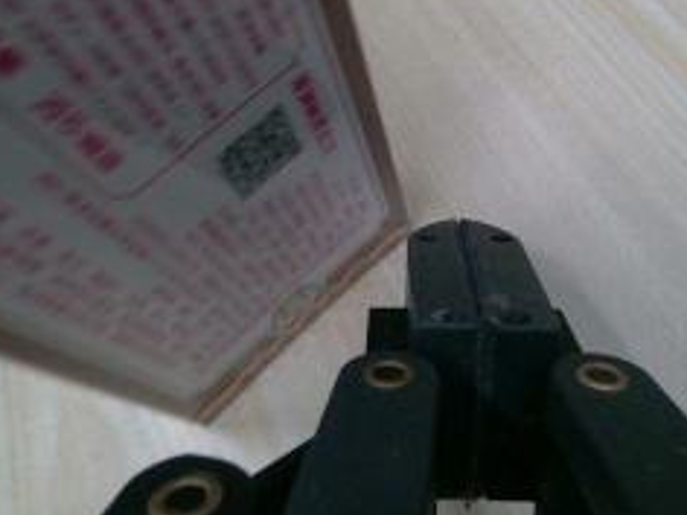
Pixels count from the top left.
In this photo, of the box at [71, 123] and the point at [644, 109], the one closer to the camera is the box at [71, 123].
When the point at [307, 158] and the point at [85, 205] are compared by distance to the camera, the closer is the point at [85, 205].
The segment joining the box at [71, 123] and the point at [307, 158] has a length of 4 cm.
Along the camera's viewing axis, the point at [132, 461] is 13 cm out.
